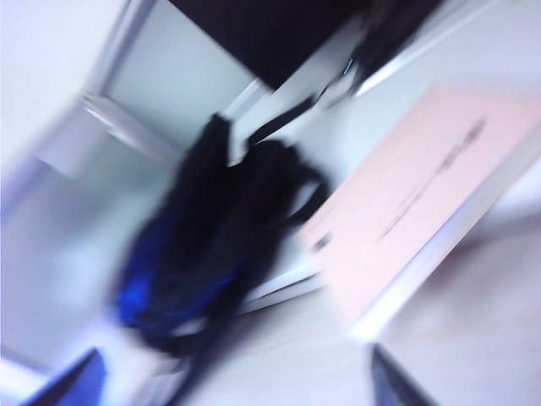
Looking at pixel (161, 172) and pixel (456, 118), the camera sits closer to pixel (456, 118).
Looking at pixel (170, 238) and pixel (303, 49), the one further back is pixel (303, 49).
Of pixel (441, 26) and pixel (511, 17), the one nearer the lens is pixel (511, 17).
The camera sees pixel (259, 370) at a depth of 463 millimetres.
